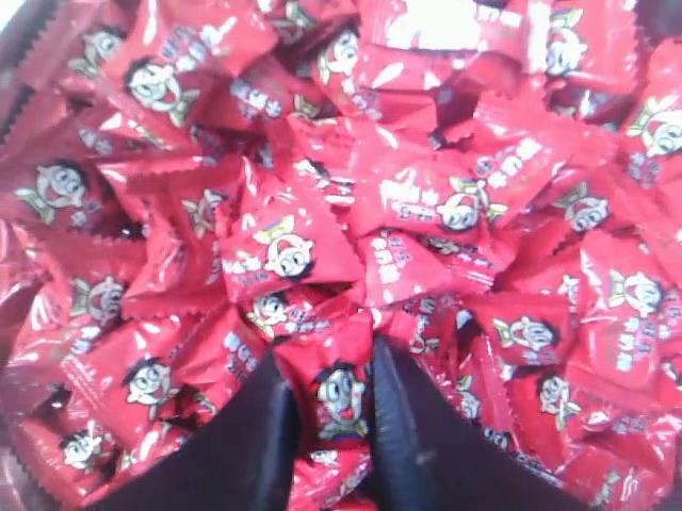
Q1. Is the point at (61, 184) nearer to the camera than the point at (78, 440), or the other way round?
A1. the point at (61, 184)

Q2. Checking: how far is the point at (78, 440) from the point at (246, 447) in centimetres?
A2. 10.8 cm

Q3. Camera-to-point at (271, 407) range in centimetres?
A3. 8.5 cm

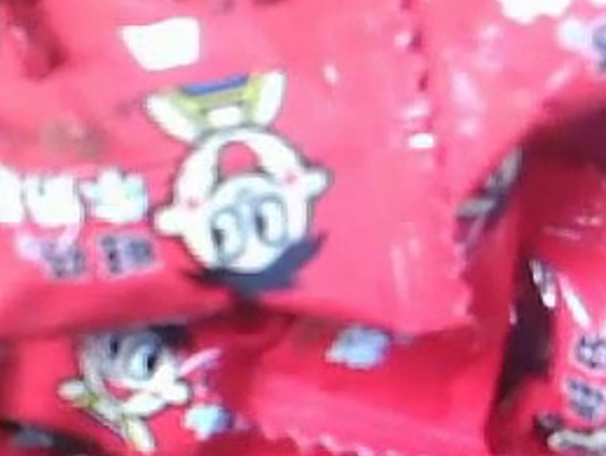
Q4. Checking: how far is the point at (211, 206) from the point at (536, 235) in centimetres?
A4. 3.1 cm

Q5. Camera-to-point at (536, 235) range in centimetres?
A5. 9.8 cm

